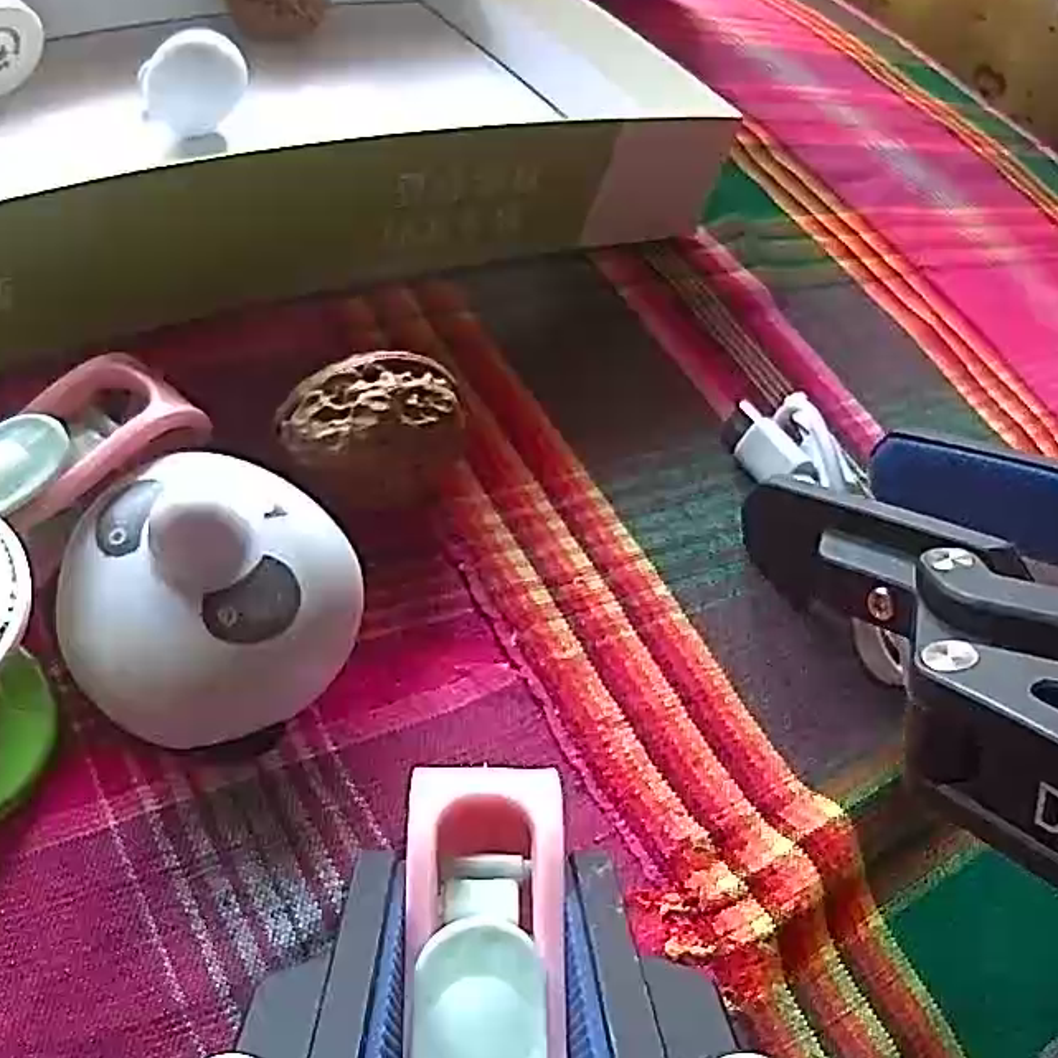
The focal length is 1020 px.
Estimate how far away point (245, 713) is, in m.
0.127
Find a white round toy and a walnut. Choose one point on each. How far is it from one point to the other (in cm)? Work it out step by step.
White round toy: at (210, 586), depth ≈ 12.6 cm
Walnut: at (375, 423), depth ≈ 14.5 cm
Difference in the image plane ≈ 3.1 cm
Depth difference = 14.5 - 12.6 = 1.9 cm
Straight-line distance = sqrt(difference in the image plane^2 + depth difference^2) = sqrt(3.1^2 + 1.9^2) = 3.6 cm
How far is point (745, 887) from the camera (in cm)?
13.6
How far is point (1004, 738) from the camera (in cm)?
9.3
